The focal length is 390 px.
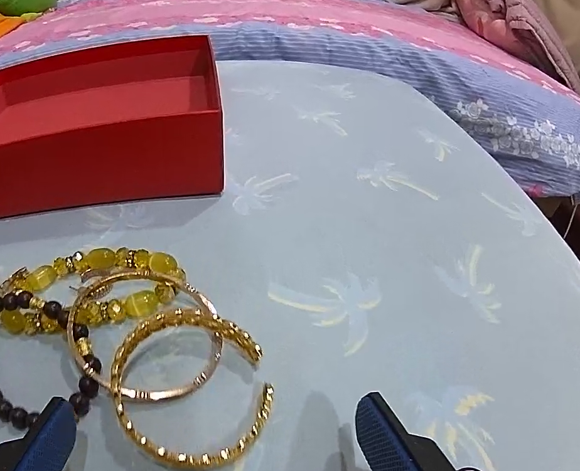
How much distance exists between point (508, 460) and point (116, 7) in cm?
95.8

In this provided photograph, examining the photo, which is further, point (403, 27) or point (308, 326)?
point (403, 27)

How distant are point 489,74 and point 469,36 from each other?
1.812 ft

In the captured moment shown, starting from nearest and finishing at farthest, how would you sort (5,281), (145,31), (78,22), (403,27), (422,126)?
(5,281)
(422,126)
(145,31)
(78,22)
(403,27)

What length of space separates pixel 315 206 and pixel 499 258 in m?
0.11

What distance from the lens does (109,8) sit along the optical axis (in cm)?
68.9

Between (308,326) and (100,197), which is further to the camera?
(100,197)

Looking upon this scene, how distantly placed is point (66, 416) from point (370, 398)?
9.1cm

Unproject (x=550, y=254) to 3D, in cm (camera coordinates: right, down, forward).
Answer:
(17.4, 0.4, 21.6)

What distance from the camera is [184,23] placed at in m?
0.49

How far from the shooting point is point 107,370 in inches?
5.05

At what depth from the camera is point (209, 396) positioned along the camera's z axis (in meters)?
0.13

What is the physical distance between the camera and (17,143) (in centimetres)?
16.2

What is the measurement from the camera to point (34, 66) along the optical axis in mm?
324

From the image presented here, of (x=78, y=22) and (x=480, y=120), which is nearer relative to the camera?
(x=480, y=120)

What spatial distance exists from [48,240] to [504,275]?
25.0 cm

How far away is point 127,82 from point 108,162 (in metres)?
0.23

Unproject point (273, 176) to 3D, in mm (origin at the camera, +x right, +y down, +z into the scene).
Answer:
(-9, -36, 236)

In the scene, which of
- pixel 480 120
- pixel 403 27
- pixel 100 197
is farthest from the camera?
pixel 403 27

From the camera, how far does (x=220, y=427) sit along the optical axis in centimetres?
11.8

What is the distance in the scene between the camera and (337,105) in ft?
1.11

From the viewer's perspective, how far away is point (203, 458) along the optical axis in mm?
106

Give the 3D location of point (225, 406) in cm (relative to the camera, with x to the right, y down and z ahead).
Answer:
(-2.1, 5.9, 12.5)
